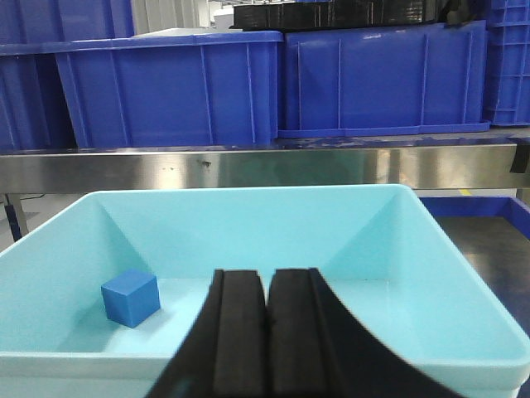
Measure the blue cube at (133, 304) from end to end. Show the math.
Real span ≈ 5.0 cm
Endpoints: (125, 270), (138, 324)
Span in the image = sqrt((138 - 125)^2 + (324 - 270)^2) = 56 px
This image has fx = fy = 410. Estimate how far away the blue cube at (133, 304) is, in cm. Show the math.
Distance from the camera = focal length * real span / span in the image = 410 * 5.0 / 56 = 36.6 cm
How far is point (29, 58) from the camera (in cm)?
63.8
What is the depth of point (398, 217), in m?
0.386
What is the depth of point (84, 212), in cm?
40.4
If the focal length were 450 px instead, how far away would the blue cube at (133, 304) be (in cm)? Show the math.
Distance from the camera = focal length * real span / span in the image = 450 * 5.0 / 56 = 40.2 cm
